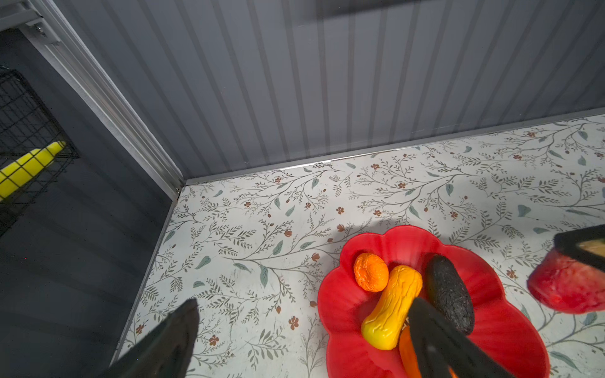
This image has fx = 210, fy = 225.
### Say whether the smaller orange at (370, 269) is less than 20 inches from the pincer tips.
Yes

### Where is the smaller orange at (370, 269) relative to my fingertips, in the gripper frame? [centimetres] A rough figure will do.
10 centimetres right, 15 centimetres down, 17 centimetres forward

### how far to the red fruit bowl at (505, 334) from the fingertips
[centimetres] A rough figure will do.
32 centimetres

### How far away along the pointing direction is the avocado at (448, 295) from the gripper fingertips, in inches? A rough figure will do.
5 inches

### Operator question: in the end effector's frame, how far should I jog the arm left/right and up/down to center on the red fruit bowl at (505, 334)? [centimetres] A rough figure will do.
25 centimetres right, 18 centimetres down

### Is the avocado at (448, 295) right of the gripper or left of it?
Right

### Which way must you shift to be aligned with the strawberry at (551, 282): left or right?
Right

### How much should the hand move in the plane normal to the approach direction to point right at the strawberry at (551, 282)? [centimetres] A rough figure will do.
22 centimetres right, 6 centimetres down

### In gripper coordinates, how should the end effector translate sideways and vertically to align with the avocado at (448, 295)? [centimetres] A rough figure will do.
20 centimetres right, 16 centimetres down

